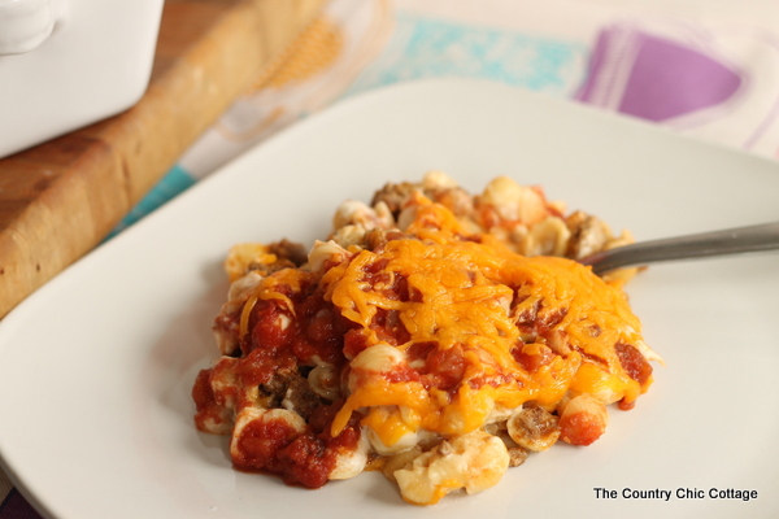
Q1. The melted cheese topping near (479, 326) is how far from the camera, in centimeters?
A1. 36.5 centimeters

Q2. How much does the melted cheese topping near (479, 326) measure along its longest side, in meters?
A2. 0.090 meters

